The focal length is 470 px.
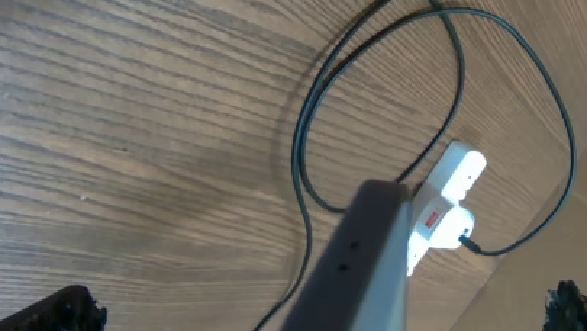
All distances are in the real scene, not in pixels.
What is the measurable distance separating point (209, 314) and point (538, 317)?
59.1 cm

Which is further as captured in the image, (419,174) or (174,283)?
(419,174)

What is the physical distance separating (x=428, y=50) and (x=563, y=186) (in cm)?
53.4

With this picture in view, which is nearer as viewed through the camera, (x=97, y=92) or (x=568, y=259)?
(x=97, y=92)

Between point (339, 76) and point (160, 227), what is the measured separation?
0.542 ft

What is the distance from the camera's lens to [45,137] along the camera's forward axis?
25.4 cm

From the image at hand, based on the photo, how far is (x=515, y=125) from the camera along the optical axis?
562 millimetres

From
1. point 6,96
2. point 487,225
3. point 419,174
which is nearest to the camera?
point 6,96

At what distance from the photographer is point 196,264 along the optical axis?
0.372 metres

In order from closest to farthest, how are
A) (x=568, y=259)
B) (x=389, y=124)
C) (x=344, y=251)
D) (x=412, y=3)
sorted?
(x=344, y=251), (x=412, y=3), (x=389, y=124), (x=568, y=259)

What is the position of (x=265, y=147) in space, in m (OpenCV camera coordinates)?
(-0.019, -0.013, 0.345)

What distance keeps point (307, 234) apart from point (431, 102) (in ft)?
0.551

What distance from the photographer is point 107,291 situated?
0.335m

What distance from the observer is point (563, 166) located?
74.3 centimetres

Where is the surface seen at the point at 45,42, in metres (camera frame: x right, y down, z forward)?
(-0.117, -0.058, 0.229)

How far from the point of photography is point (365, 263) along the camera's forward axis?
61 millimetres

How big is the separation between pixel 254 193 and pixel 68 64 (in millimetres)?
166

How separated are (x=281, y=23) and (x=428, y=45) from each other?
0.152m

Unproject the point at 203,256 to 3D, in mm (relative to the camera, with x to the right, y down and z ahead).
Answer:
(-68, 69, 371)

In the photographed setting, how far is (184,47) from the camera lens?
0.269 m

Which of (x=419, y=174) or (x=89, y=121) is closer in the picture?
(x=89, y=121)

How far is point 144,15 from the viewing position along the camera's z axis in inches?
9.71

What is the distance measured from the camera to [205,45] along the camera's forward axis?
0.275 m
